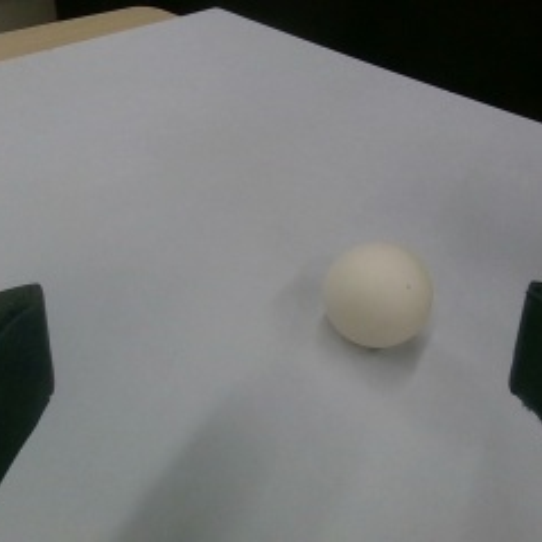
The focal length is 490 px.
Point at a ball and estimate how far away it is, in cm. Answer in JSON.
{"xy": [378, 296], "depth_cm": 17.0}
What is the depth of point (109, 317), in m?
0.192
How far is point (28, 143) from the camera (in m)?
0.274
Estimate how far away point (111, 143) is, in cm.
28.5
